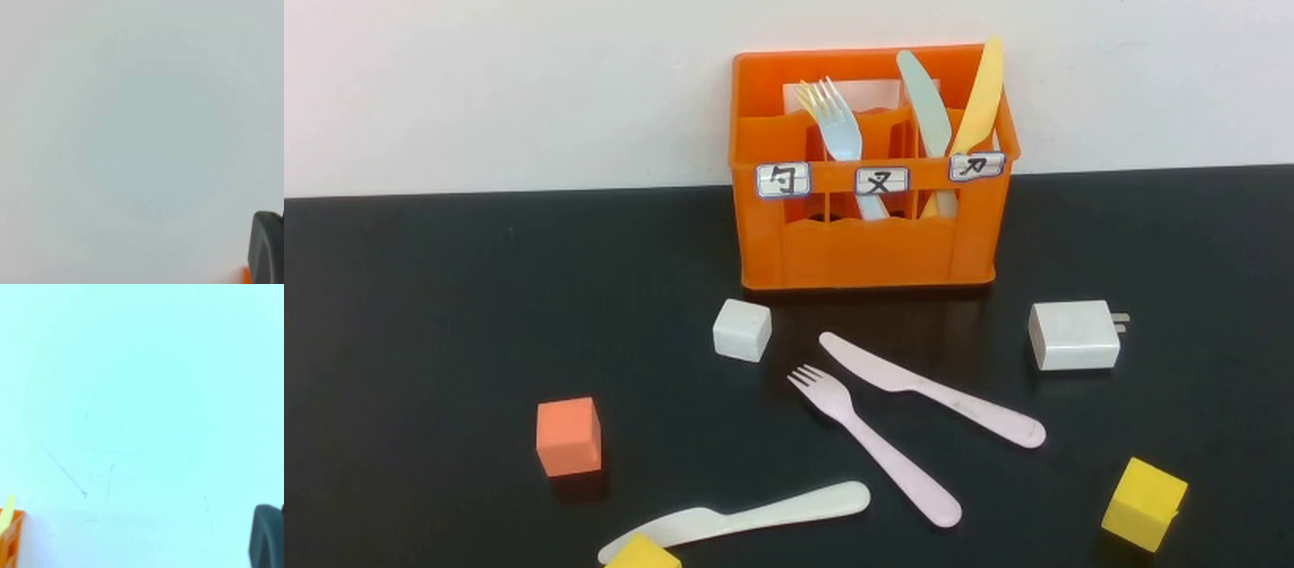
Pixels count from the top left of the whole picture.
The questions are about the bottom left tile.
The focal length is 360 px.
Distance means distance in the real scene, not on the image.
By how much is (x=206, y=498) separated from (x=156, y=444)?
12.8cm

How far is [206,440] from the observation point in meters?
0.604

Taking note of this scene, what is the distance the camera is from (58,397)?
59.1 cm

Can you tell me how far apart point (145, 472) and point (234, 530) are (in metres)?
0.184

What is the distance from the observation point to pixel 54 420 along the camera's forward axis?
0.594 meters

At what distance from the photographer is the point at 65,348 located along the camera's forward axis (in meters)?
0.585

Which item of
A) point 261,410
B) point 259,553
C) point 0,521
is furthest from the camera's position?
point 261,410

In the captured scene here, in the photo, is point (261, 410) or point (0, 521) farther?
point (261, 410)

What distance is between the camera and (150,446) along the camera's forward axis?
60.2cm

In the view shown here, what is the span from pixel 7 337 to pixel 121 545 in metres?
0.394

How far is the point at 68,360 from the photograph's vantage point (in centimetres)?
58.6

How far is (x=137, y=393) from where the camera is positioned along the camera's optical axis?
1.946 ft

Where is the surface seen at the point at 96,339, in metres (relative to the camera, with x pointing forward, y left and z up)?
(0.584, 0.073, 0.139)

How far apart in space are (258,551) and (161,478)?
1.637 ft

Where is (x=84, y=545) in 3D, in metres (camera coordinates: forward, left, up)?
(0.615, 0.099, -0.206)

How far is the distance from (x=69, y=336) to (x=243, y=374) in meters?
0.289

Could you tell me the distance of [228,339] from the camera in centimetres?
59.2

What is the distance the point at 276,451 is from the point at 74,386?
35.4cm

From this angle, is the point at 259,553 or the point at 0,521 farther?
the point at 0,521

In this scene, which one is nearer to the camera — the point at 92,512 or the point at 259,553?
the point at 259,553

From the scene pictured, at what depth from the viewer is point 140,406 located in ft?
1.953

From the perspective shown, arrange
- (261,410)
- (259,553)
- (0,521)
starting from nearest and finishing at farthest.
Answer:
1. (259,553)
2. (0,521)
3. (261,410)

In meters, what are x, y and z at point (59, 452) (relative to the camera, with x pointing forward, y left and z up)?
(0.600, 0.139, -0.045)
